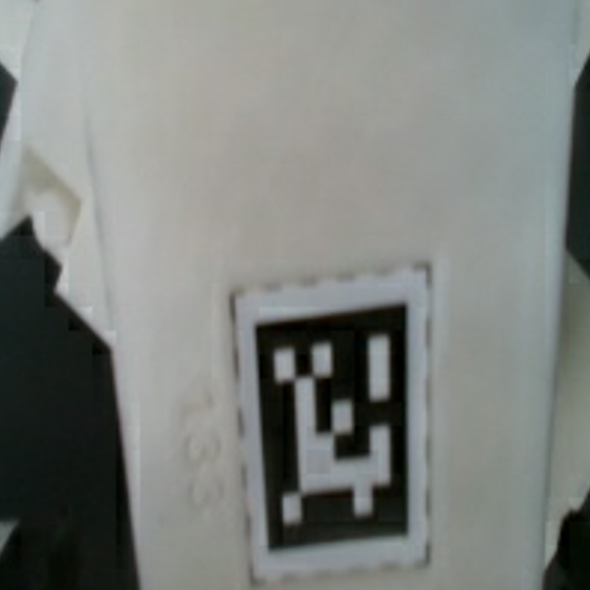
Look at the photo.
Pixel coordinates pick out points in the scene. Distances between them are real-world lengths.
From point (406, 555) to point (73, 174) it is 7.2cm.
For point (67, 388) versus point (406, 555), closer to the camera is point (406, 555).
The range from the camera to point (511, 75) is 5.8cm.
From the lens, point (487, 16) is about 5.7cm away.
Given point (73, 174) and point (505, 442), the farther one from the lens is point (73, 174).
